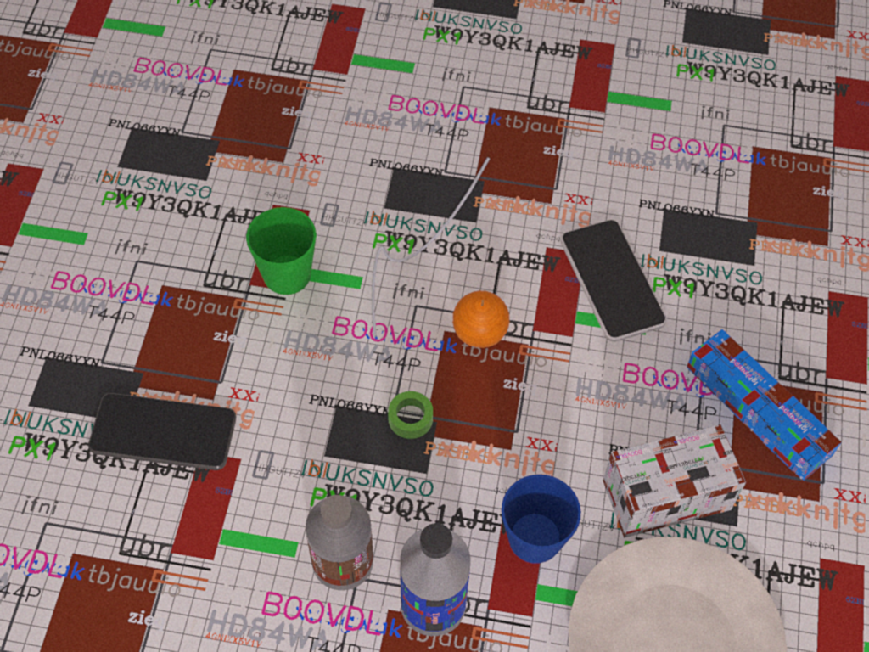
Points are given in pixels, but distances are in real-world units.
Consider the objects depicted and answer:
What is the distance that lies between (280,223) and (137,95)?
321 mm

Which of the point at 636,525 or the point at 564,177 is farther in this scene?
the point at 564,177

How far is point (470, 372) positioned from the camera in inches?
59.72

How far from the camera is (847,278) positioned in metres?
1.589

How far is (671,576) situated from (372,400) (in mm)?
382

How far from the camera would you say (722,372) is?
4.850ft

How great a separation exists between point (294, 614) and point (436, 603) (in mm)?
181

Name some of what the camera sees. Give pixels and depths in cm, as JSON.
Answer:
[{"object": "bottle", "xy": [340, 542], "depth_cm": 129.2}]

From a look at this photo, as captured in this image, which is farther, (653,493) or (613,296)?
(613,296)

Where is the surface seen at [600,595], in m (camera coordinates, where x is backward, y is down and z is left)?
(-1.372, 0.279, -0.172)

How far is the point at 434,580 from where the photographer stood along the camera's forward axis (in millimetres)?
1239

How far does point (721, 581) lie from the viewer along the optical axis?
1383 millimetres

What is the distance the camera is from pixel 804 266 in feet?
5.240

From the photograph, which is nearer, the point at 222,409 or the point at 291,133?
the point at 222,409

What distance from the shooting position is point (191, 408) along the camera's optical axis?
4.852 feet

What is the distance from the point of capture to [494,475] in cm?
145.2

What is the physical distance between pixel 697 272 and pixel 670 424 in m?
0.208

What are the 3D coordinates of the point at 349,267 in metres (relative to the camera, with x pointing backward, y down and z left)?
(-1.586, -0.070, 0.102)
